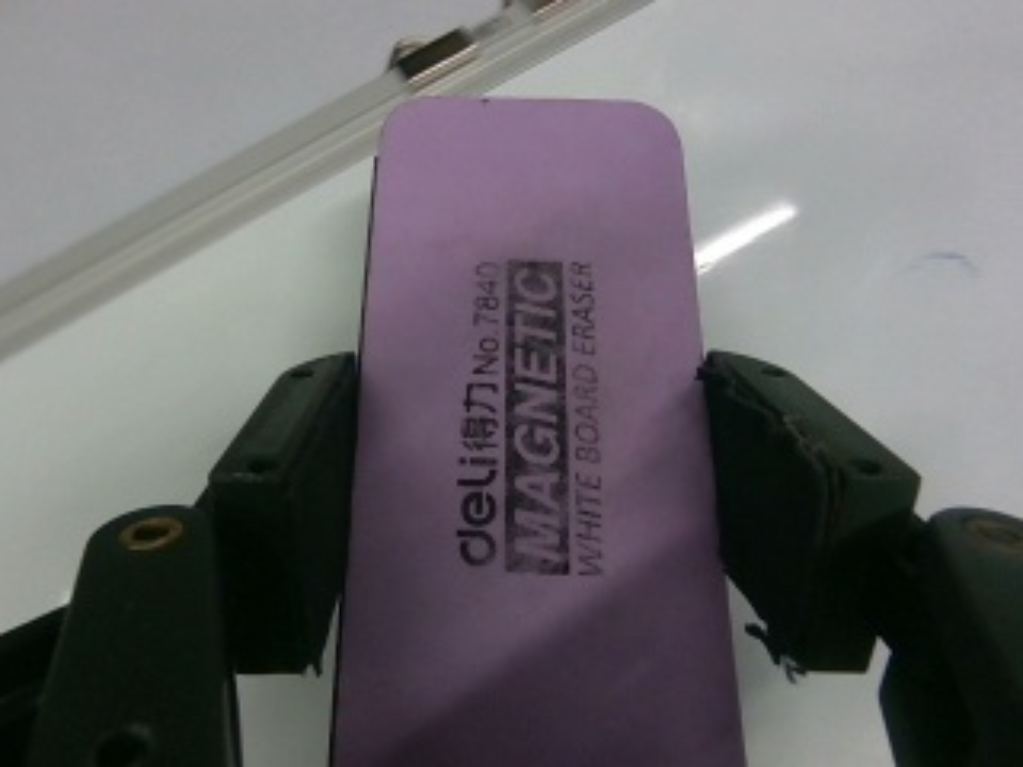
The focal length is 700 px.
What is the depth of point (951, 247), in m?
0.13
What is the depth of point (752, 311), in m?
0.13
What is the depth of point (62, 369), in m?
0.15
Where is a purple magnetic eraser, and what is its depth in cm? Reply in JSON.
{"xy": [535, 643], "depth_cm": 7.9}
